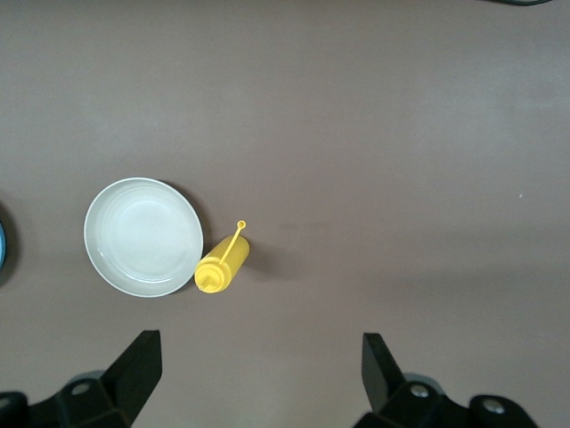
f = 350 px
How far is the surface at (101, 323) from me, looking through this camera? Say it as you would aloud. sixty-one centimetres
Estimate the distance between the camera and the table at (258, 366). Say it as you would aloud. sixty centimetres
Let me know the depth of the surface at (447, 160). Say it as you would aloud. fifty-three centimetres
